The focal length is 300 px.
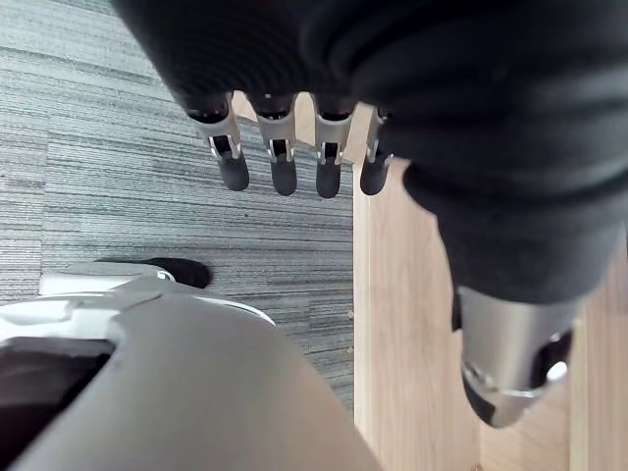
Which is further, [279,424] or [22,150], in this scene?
[22,150]

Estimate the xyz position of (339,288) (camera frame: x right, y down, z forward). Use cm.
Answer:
(3.9, 10.5, 70.5)

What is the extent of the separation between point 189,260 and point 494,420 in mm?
572

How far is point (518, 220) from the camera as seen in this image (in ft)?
0.154

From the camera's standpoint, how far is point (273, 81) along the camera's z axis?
66mm

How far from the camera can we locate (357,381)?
2.289ft

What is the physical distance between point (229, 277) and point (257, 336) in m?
0.501

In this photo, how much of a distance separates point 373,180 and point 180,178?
510 millimetres

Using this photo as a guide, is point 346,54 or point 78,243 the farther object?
point 78,243

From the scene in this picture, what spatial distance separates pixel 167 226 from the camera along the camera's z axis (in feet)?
1.803

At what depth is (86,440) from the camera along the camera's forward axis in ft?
0.197

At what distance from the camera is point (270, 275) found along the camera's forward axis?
631mm

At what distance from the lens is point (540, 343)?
6.1 cm

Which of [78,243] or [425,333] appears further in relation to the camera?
[425,333]

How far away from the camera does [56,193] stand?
0.482 metres

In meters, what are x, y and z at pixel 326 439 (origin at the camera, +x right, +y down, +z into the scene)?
(0.001, 0.055, 0.085)

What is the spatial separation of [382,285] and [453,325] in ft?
2.054

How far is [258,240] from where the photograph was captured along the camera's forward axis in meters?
0.623

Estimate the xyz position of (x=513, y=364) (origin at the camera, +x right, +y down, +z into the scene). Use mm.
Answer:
(38, 24, 60)

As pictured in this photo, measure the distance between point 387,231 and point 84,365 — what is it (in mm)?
650

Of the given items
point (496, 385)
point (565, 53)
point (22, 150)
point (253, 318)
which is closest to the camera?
point (565, 53)

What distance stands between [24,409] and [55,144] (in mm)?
579

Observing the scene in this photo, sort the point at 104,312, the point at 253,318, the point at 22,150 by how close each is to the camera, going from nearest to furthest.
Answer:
1. the point at 104,312
2. the point at 253,318
3. the point at 22,150
